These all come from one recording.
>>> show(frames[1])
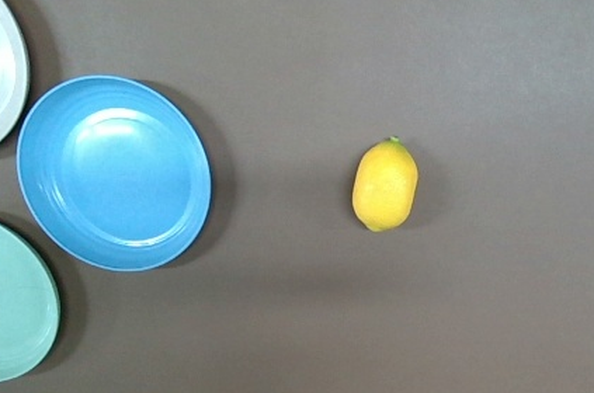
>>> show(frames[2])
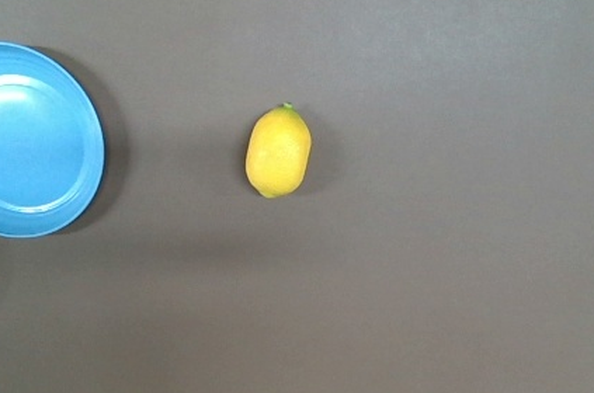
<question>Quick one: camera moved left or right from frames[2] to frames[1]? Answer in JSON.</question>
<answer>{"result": "left"}</answer>
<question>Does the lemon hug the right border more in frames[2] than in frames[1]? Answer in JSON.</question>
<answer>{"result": "no"}</answer>
